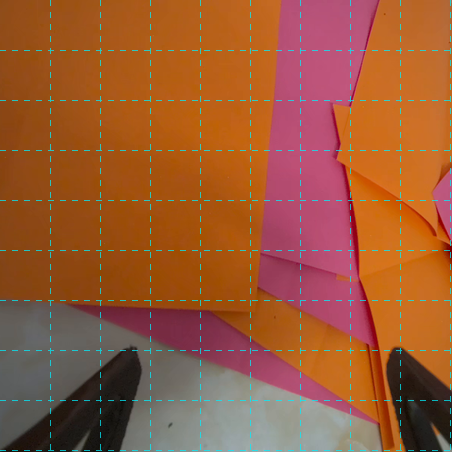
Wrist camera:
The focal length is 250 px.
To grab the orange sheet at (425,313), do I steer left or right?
Right.

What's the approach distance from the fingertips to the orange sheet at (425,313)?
7.0 cm.

